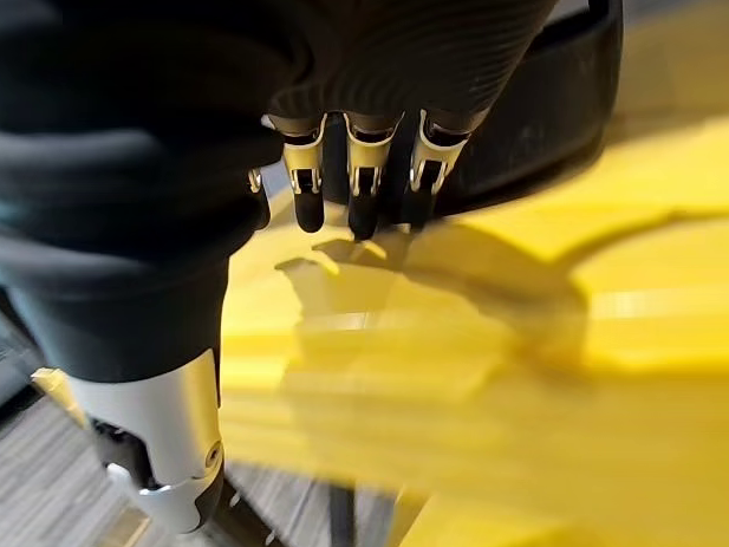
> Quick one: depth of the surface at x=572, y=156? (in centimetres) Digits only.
20.8
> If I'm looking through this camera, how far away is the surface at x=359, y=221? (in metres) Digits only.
0.186
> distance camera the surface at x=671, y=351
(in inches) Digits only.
3.8
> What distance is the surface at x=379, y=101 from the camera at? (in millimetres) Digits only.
90
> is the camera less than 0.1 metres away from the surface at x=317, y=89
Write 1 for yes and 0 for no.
1
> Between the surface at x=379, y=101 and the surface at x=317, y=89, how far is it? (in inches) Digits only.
0.6
